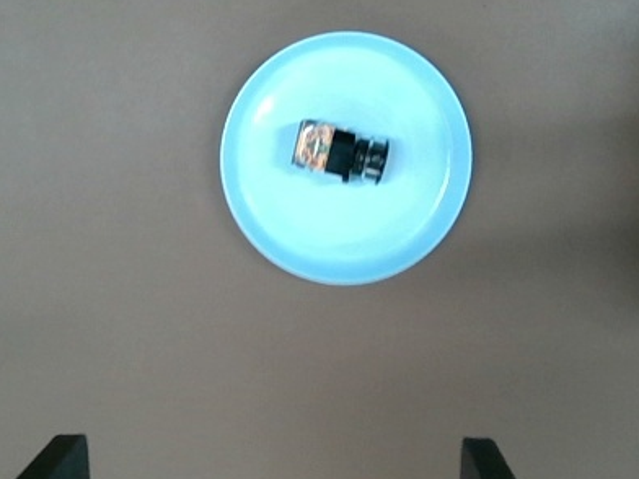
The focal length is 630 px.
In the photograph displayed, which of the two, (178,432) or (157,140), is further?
(178,432)

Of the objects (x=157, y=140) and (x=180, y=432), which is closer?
(x=157, y=140)

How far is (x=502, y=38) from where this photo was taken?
467 mm

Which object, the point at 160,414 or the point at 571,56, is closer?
the point at 571,56

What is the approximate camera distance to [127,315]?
0.510m

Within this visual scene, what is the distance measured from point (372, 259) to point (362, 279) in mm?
17

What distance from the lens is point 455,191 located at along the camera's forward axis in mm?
475

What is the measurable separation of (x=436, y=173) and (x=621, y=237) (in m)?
0.159

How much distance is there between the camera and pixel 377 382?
522 mm

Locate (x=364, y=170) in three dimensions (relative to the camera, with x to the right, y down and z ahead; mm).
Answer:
(32, -50, 458)

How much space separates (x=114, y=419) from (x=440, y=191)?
0.327 m

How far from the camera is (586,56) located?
470 mm

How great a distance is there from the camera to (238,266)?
502 millimetres

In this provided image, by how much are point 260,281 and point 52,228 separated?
16.8cm

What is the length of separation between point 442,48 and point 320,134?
11.4 cm

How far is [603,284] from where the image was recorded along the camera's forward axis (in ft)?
1.657

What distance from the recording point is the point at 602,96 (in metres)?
0.476

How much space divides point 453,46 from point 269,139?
0.154m

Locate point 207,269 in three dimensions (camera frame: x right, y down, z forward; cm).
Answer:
(-8.9, 2.4, 50.3)

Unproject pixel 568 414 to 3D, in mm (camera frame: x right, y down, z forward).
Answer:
(207, 146, 528)

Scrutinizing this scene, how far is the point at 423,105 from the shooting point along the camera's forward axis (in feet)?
1.535
